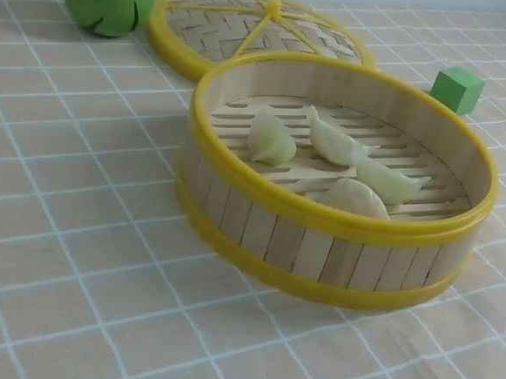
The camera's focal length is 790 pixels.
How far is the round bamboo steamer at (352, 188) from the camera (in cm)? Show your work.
True size: about 19.5 cm
Opposite edges: (190, 134), (475, 229)
Apparent size = sqrt((475 - 190)^2 + (229 - 134)^2) = 300 px
Depth = focal length * true size / apparent size = 790 * 19.5 / 300 = 51.4 cm
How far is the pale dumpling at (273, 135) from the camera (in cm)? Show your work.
True size: about 3.5 cm
Opposite edges: (267, 163), (278, 117)
Apparent size = sqrt((278 - 267)^2 + (163 - 117)^2) = 47 px
Depth = focal length * true size / apparent size = 790 * 3.5 / 47 = 58.8 cm
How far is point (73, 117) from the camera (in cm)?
58.3
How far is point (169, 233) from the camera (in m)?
0.510
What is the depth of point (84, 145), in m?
0.559
